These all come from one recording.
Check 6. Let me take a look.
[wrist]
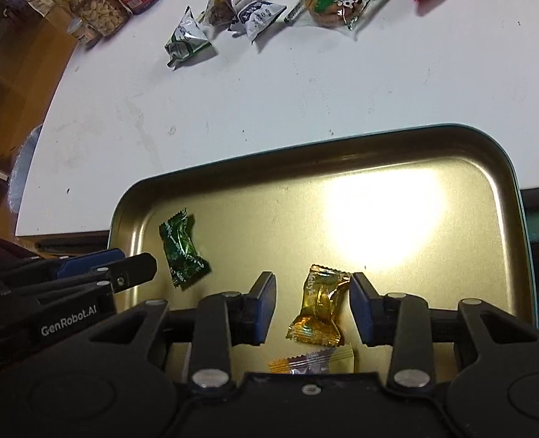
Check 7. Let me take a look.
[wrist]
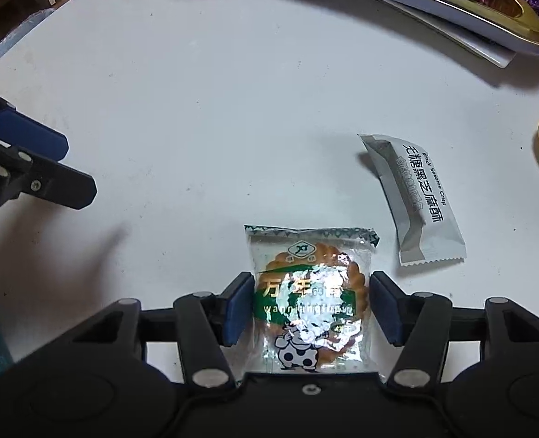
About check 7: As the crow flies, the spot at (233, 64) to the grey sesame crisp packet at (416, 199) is 17.4 cm.
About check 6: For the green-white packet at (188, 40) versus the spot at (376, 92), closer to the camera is the spot at (376, 92).
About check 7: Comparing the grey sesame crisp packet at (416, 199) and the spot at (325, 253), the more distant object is the grey sesame crisp packet at (416, 199).
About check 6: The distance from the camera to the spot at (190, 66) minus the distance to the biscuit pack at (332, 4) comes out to 9.2 cm.
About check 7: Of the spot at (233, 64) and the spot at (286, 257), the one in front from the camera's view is the spot at (286, 257).
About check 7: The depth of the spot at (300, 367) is 11.8 cm.
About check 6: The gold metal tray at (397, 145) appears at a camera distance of 20.9 cm.
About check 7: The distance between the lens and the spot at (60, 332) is 17.7 cm.
